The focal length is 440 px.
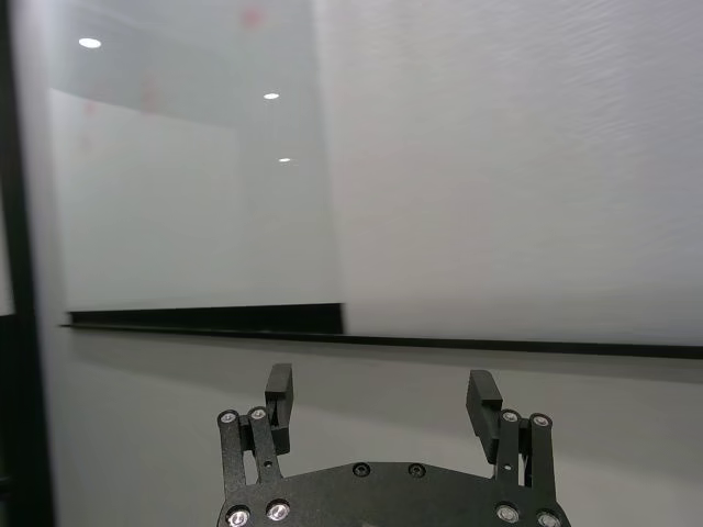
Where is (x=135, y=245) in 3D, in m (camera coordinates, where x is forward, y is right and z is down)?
(0.785, -0.393, -0.038)

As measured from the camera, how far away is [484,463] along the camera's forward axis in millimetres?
501

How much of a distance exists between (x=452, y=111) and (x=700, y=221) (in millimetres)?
262

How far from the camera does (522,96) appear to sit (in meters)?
0.450

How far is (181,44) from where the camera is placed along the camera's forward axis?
711 mm

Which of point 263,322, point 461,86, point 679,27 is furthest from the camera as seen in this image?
point 263,322

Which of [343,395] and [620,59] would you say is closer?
[620,59]

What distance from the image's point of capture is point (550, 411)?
18.42 inches

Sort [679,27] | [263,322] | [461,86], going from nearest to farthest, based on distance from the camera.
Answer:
[679,27] → [461,86] → [263,322]

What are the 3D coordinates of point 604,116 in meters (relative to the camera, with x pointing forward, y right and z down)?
(0.416, 0.246, -0.145)

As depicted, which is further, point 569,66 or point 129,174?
point 129,174

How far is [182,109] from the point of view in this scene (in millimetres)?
728

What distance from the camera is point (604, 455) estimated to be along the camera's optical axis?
1.464ft

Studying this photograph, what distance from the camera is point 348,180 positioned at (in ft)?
1.815

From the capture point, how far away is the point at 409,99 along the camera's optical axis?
1.670ft

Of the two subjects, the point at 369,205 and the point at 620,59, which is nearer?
the point at 620,59

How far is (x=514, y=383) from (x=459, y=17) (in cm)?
41.1

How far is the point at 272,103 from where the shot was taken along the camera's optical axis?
615 millimetres

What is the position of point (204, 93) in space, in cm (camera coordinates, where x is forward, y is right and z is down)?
(70.0, -23.8, -28.0)

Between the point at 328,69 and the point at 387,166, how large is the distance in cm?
15.5

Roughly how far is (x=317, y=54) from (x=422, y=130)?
18.6 centimetres

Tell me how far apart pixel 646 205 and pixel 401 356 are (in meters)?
0.308

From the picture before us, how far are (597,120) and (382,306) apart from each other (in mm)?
303
